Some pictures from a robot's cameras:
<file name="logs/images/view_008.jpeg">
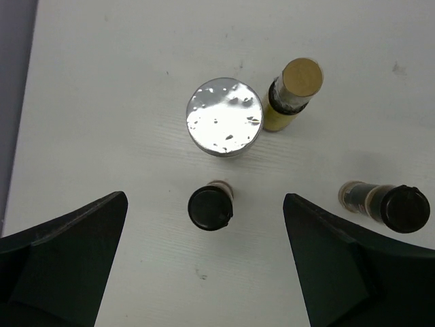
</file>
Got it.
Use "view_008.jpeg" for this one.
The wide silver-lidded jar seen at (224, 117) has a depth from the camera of 18.8 cm.
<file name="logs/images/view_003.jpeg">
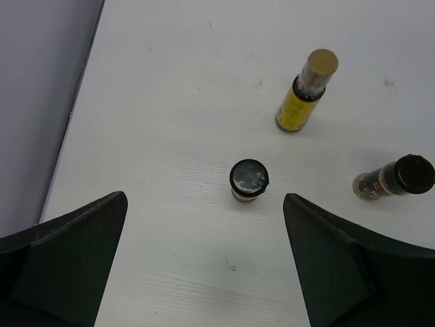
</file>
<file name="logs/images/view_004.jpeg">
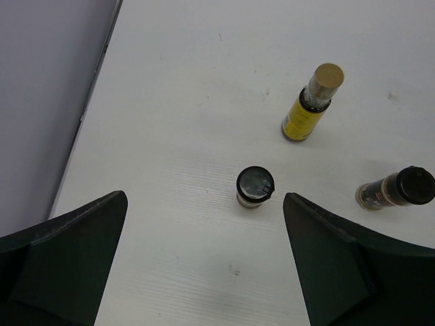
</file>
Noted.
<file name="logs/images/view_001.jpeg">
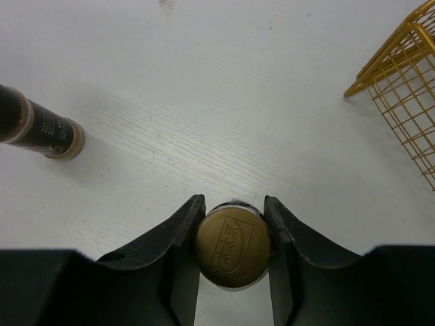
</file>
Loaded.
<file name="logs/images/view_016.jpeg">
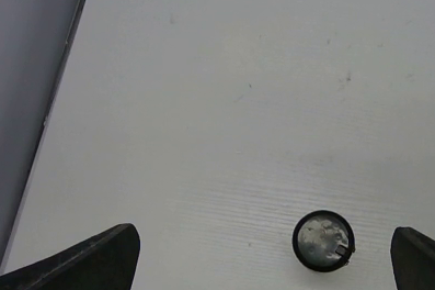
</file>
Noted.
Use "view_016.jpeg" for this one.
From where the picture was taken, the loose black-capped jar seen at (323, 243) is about 27.6 cm away.
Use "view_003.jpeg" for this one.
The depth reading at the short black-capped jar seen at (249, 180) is 27.3 cm.
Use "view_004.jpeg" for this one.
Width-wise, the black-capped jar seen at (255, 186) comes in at 3.9 cm.
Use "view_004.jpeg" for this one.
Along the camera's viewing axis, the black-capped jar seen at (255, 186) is 28.2 cm out.
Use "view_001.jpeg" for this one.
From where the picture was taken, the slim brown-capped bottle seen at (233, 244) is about 10.4 cm away.
